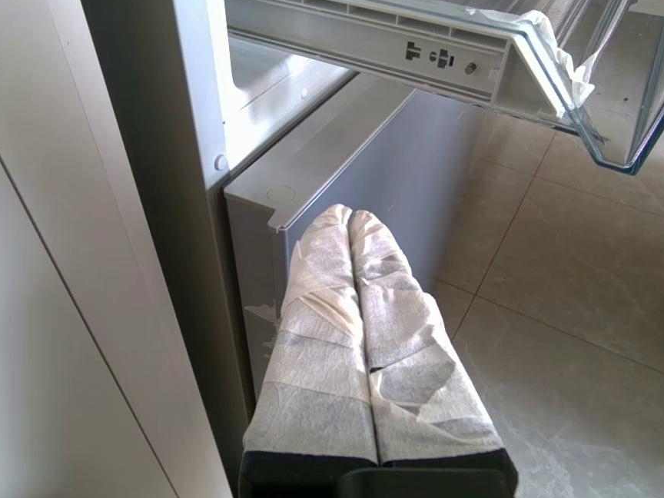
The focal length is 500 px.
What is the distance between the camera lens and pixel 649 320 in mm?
1223

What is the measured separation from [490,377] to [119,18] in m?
1.05

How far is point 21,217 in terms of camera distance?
0.22 meters

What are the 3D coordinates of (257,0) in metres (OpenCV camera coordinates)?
(-0.045, -0.149, 0.298)

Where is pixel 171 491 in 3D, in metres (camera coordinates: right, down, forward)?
(-0.151, 0.229, 0.459)

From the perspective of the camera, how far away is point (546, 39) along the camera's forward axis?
253 mm

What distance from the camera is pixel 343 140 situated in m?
0.37

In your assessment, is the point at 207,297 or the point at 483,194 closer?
the point at 207,297

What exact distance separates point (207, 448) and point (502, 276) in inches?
38.84

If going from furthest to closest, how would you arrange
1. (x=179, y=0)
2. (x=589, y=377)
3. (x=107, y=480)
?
(x=589, y=377) > (x=107, y=480) > (x=179, y=0)

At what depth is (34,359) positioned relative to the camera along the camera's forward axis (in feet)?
0.84

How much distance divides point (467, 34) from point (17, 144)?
216 millimetres

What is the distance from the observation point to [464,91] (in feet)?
0.91

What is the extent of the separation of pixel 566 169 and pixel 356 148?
1.44 m

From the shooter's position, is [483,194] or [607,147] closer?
[607,147]

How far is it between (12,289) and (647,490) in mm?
1139

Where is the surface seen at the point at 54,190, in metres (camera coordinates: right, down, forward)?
(-0.133, -0.028, 0.232)

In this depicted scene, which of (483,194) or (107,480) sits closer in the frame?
(107,480)

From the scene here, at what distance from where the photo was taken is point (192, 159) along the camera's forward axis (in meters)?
0.30

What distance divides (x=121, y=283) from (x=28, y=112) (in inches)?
4.84

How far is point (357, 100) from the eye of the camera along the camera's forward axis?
408 millimetres

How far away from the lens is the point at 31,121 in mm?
210

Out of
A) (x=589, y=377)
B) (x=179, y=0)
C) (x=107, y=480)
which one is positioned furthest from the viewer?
(x=589, y=377)
